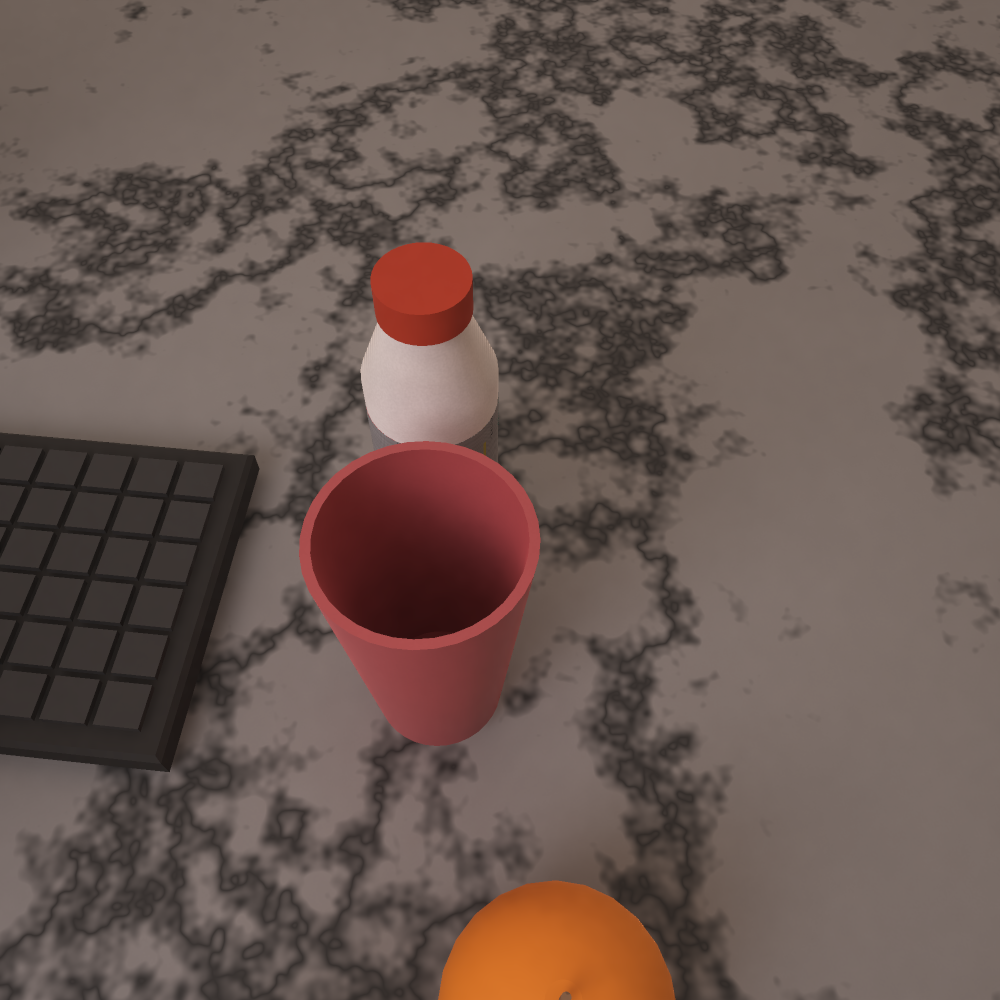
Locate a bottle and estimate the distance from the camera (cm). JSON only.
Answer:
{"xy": [429, 354], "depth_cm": 27.7}

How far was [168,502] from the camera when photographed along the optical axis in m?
0.37

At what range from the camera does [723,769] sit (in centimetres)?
32.7

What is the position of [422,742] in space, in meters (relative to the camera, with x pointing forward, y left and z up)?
(0.328, 0.028, -0.087)

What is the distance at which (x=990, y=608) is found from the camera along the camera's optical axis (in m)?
0.36

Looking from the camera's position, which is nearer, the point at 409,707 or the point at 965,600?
the point at 409,707

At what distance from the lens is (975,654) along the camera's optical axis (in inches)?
13.82

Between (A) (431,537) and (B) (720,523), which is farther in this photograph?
(B) (720,523)

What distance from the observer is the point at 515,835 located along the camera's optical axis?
0.31 metres

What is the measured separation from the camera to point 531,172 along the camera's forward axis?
50.2 cm

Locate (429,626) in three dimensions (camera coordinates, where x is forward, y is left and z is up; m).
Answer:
(0.347, 0.027, -0.048)

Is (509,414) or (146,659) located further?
(509,414)

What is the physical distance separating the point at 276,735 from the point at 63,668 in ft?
0.26

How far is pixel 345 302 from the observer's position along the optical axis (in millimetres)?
448

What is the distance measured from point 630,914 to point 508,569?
4.14 inches

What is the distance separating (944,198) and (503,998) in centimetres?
45.4

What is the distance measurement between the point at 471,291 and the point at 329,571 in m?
0.09

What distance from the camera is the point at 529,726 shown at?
335 millimetres
